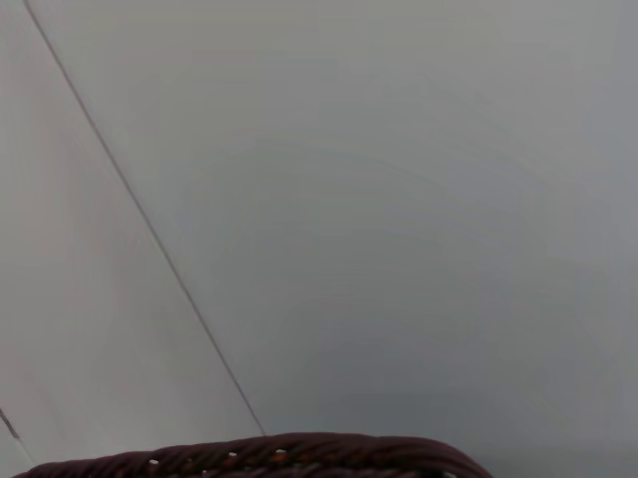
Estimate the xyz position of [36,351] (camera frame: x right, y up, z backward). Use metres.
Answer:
(-0.244, -0.093, -0.514)

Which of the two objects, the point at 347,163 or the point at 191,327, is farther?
the point at 191,327

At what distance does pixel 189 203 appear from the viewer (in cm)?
31.7

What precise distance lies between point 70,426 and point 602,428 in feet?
1.501

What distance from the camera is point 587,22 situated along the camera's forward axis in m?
0.173

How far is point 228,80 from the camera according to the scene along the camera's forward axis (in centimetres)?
26.7

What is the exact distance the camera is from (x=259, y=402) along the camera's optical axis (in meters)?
0.358

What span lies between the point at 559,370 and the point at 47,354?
41.9 centimetres

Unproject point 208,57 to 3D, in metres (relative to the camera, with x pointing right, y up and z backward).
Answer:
(-0.052, 0.081, -0.269)

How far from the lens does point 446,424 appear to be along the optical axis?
0.279m

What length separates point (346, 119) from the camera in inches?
9.23

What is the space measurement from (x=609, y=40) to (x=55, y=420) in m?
0.545

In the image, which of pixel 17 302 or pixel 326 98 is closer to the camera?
pixel 326 98

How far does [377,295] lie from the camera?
267mm

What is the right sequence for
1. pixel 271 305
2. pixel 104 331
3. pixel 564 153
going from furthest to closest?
pixel 104 331 > pixel 271 305 > pixel 564 153

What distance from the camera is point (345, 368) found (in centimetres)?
30.0

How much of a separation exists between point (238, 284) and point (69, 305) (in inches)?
7.46

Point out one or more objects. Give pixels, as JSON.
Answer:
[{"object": "basket", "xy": [270, 457]}]
